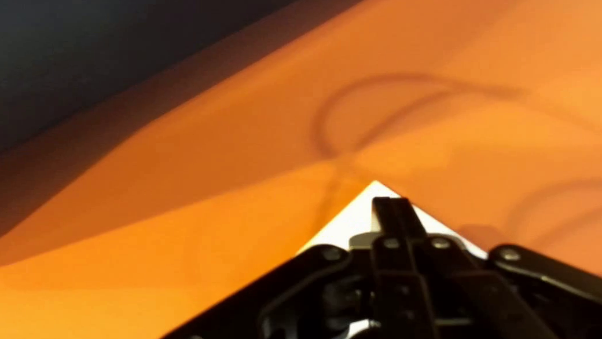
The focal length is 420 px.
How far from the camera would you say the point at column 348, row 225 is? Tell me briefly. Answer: The point at column 348, row 225 sits about 22.6 centimeters away.
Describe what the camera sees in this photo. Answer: A bright orange surface fills most of the view, with soft shadows across it, including some thin looping ones. A black mechanical gripper reaches in from the bottom, in front of the corner of something white. A dark, blurry shape covers the upper left corner.
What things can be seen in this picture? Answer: A black gripper, a white item with a pointed corner, an orange surface with shadows on it, and a dark shape in the upper left.
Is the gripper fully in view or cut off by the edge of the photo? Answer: It is cut off by the bottom edge of the photo.
